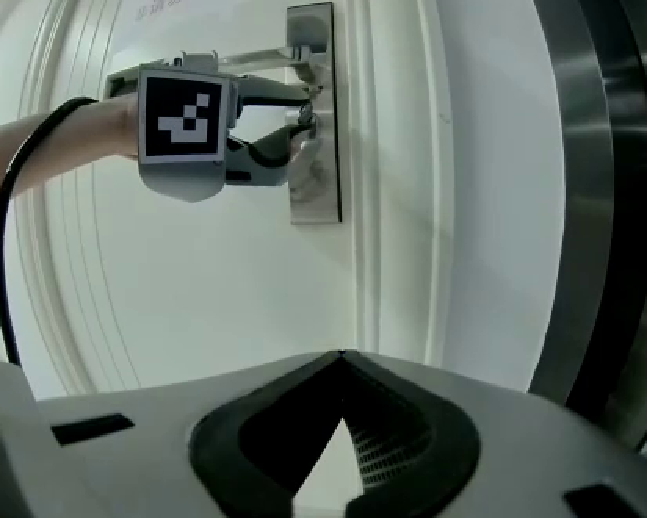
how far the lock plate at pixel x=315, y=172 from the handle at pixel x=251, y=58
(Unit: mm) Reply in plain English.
The distance of the lock plate at pixel x=315, y=172 from the handle at pixel x=251, y=58 is about 157 millimetres.
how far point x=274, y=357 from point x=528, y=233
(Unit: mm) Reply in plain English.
The distance of point x=274, y=357 from point x=528, y=233 is about 412 millimetres.
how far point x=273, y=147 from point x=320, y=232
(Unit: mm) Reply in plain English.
The distance of point x=273, y=147 from point x=320, y=232 is about 144 millimetres.
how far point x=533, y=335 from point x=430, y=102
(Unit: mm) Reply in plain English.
The distance of point x=533, y=335 from point x=430, y=102 is about 353 millimetres.
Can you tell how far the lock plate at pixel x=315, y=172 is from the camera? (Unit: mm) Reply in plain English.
Relative to the camera, the lock plate at pixel x=315, y=172 sits at a depth of 288 millimetres.
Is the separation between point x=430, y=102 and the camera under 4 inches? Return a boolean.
False
